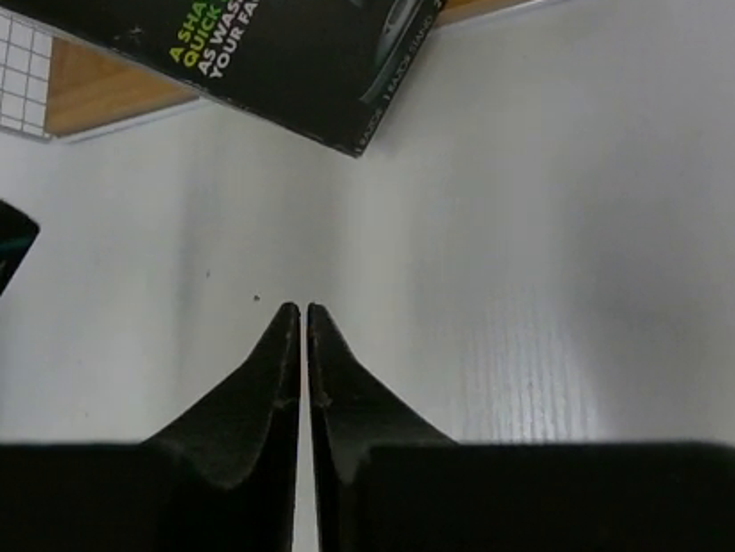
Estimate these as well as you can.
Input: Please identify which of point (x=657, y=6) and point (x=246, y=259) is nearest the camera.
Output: point (x=657, y=6)
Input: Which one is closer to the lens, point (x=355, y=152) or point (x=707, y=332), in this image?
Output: point (x=707, y=332)
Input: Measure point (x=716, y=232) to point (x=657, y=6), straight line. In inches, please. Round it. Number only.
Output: 3
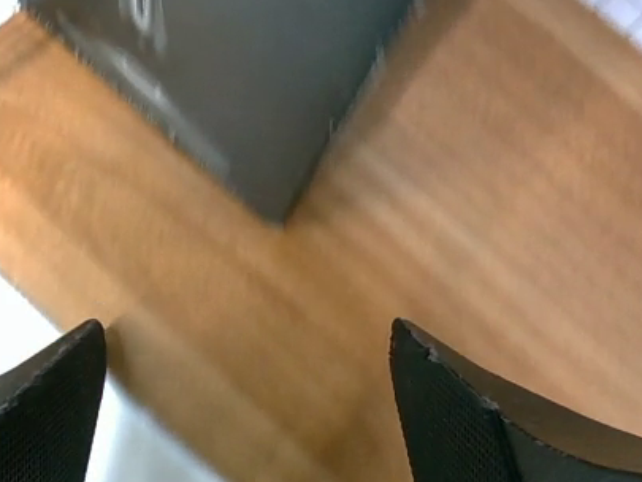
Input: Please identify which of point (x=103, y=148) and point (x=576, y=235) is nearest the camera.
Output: point (x=103, y=148)
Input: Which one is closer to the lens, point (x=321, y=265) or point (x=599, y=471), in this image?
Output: point (x=599, y=471)
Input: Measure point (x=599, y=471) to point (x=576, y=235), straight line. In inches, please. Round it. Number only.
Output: 5
